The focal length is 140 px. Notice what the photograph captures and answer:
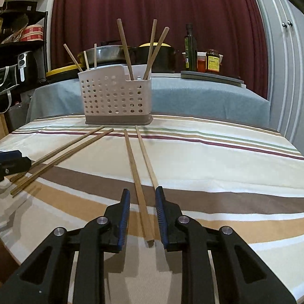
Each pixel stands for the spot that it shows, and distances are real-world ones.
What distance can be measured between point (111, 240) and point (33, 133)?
461 mm

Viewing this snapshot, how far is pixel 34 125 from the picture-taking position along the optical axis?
1.399 ft

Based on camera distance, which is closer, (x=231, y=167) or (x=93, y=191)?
(x=93, y=191)

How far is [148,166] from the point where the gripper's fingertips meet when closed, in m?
0.07

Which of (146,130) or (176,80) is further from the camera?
(176,80)

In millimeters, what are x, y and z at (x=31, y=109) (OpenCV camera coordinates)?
(-770, -295, 656)

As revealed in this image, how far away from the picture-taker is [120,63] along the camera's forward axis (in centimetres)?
65.4

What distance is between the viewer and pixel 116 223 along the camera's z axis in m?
0.07

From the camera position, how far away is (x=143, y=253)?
0.09 meters

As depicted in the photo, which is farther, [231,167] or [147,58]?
[147,58]

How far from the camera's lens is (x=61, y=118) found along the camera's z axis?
1.490ft

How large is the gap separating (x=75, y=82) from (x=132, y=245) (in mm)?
820

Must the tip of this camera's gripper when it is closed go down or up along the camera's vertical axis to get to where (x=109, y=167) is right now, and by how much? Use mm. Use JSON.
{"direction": "up", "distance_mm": 20}

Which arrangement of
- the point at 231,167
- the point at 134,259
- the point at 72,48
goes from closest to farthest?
the point at 134,259 → the point at 231,167 → the point at 72,48

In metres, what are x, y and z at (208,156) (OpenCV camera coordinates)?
(0.090, 0.006, 0.213)

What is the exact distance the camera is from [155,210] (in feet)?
0.43

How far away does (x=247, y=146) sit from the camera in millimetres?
245

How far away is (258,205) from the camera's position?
12.2 centimetres

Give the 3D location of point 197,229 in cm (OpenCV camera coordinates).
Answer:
(2.5, 4.1, 6.6)

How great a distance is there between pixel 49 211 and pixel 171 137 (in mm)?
236

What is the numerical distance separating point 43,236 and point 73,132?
0.904 ft

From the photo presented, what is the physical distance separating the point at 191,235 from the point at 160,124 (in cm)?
29.9

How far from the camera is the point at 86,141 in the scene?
0.26 meters

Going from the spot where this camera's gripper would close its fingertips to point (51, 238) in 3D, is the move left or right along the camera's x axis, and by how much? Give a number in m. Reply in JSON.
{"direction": "left", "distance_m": 0.042}

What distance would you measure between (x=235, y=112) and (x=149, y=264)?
1.830ft

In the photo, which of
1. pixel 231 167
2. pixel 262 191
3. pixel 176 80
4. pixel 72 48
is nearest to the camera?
pixel 262 191

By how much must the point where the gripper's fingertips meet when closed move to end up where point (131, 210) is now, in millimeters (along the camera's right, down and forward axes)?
(-12, 14, 3)
